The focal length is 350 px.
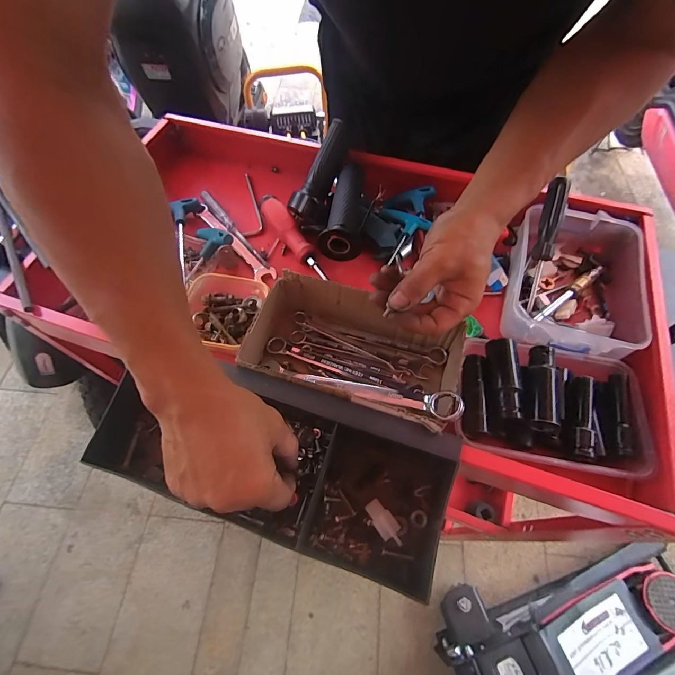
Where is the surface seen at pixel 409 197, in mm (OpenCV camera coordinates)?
(96, -185, 466)

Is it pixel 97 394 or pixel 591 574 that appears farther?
pixel 591 574

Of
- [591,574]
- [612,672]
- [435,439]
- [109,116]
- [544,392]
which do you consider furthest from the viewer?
[591,574]

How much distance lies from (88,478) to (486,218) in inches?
42.99

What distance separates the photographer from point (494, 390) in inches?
12.72

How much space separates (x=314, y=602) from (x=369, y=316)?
0.766 m

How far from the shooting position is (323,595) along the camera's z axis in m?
0.811

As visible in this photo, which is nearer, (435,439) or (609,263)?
(435,439)

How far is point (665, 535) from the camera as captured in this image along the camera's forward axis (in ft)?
0.856

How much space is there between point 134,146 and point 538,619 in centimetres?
98.3

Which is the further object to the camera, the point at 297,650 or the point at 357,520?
the point at 297,650

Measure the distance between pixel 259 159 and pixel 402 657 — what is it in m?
1.024

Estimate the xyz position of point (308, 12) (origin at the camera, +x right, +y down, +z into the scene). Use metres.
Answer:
(-0.178, -2.005, 2.170)

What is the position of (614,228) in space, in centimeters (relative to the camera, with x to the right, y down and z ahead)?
(32.5, -12.8, 41.2)

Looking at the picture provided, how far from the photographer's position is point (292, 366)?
372 mm

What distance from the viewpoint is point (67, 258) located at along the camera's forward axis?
203 millimetres

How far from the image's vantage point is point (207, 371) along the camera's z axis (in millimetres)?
236

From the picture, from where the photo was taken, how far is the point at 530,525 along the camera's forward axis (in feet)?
1.550

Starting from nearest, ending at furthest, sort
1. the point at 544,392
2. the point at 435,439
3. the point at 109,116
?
the point at 109,116 → the point at 435,439 → the point at 544,392

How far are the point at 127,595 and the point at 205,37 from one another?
1400 mm

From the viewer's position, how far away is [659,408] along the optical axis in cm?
30.7

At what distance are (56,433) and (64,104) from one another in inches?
42.05

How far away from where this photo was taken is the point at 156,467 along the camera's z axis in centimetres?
32.6
